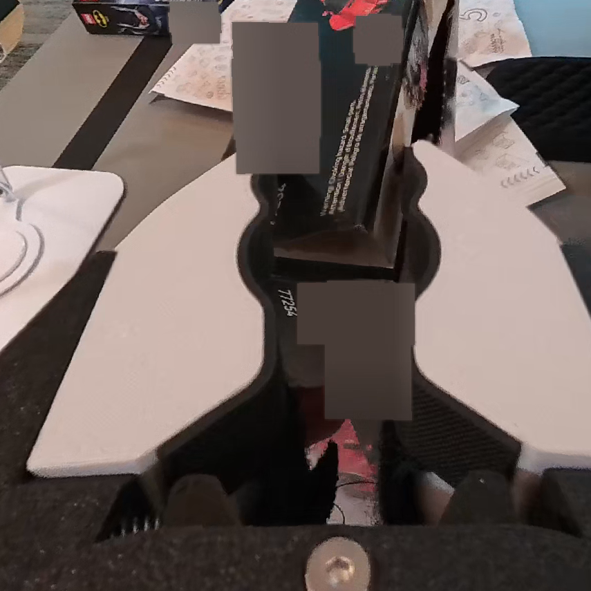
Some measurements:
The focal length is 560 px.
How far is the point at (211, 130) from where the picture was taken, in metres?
0.560 metres
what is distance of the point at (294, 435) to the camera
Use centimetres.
27.2 centimetres
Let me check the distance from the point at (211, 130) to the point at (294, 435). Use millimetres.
381 millimetres
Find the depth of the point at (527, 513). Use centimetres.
7.0 centimetres
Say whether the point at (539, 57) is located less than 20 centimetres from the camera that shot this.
nope
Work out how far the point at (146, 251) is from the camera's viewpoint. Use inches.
3.8 inches
